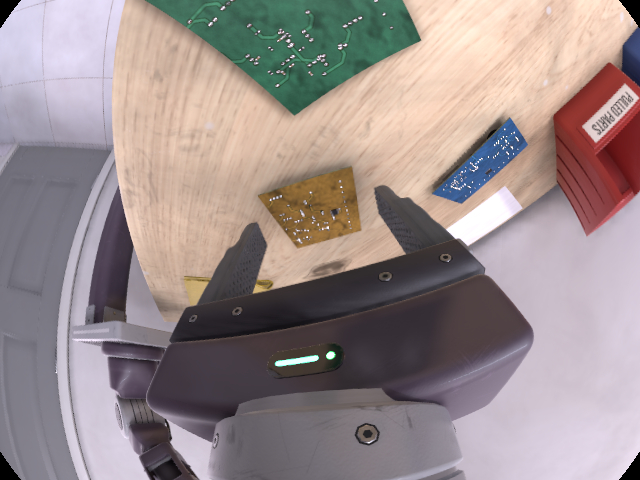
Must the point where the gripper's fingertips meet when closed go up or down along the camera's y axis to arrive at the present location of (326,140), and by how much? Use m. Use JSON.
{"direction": "up", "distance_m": 0.055}

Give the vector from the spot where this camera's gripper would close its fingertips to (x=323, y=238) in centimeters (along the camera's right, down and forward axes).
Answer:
(0.6, 1.6, 8.4)

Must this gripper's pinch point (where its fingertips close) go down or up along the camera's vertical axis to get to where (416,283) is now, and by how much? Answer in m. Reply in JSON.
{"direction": "down", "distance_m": 0.031}

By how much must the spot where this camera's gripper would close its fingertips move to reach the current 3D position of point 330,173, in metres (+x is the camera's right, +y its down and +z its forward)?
(0.010, -0.034, -0.008)

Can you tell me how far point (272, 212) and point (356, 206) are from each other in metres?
0.08

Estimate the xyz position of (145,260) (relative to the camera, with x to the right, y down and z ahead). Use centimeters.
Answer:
(-23.5, 2.8, 24.9)

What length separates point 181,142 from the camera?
130 millimetres

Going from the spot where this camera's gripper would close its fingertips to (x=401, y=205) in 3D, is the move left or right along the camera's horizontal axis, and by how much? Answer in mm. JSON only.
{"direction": "right", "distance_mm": 50}

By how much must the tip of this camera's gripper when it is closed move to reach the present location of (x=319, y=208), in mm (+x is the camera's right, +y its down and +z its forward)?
(1, -11, 31)

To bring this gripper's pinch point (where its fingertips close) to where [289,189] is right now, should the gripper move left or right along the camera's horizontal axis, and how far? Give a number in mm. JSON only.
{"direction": "left", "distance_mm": 23}

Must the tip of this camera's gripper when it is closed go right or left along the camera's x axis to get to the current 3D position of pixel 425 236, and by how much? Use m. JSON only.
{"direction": "right", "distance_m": 0.049}

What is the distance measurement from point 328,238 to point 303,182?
0.342 feet

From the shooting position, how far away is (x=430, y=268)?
0.06 m

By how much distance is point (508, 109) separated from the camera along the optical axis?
140 millimetres

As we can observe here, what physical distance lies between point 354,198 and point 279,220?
0.07 m

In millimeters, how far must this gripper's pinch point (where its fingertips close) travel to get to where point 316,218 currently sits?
45

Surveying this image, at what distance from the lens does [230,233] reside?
9.48 inches

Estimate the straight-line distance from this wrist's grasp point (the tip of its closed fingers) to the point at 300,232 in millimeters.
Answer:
66

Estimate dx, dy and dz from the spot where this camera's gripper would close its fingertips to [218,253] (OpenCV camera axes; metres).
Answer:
(-0.127, 0.035, 0.089)

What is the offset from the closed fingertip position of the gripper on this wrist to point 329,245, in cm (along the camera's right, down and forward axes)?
(1.4, 2.6, 12.9)
